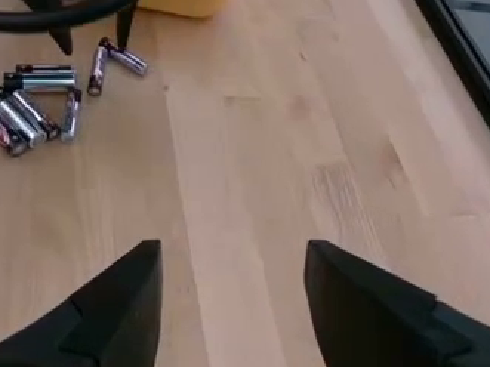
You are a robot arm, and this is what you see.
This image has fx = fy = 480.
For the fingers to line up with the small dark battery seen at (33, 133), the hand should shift 11.5 centimetres left.
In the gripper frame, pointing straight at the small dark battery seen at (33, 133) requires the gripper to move down.
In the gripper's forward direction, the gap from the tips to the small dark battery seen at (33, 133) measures 20.8 centimetres.
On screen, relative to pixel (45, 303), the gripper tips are higher.
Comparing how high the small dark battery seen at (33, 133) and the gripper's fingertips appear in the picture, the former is higher.
